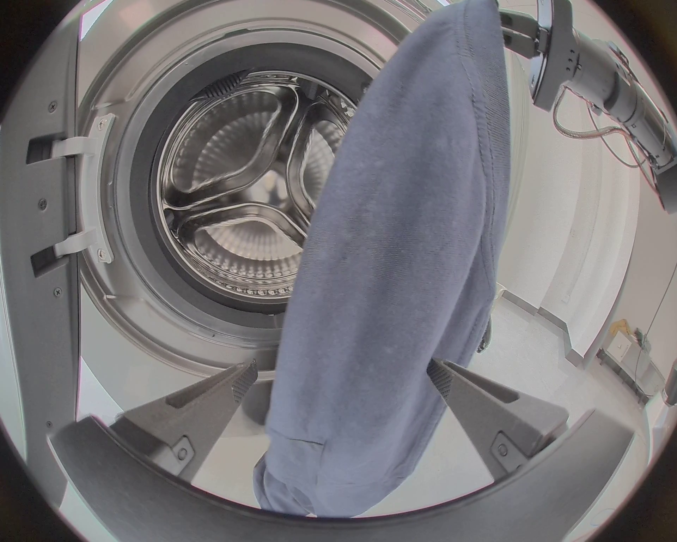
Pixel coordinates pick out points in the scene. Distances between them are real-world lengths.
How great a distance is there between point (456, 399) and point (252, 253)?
0.479 m

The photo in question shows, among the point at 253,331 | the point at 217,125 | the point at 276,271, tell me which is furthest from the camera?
the point at 276,271

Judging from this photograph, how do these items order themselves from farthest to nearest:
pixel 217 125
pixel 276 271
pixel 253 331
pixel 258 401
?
1. pixel 276 271
2. pixel 217 125
3. pixel 258 401
4. pixel 253 331

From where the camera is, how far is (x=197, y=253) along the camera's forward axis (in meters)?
0.381

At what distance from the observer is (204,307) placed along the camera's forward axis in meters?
0.172

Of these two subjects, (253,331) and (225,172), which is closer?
(253,331)

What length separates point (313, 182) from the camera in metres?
0.424

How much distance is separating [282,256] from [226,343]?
32.4cm

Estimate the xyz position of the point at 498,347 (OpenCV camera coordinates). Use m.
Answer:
(0.902, 0.437, 0.774)

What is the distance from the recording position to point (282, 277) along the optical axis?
1.616ft

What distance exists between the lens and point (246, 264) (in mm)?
446

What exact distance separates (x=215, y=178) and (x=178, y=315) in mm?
322

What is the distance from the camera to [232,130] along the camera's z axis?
1.003 ft

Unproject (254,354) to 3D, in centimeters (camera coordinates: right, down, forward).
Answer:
(-10.4, 10.5, 20.6)

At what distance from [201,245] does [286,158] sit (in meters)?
0.289

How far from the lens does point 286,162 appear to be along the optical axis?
1.196 feet

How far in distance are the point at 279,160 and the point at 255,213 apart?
5.22 inches

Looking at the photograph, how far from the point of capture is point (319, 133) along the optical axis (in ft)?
1.255

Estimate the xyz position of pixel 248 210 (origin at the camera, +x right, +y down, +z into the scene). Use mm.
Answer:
(-203, -136, 383)

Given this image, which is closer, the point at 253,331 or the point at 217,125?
the point at 253,331

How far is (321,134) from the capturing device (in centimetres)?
38.6

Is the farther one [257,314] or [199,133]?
[199,133]

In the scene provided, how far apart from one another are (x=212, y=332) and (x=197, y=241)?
0.319m
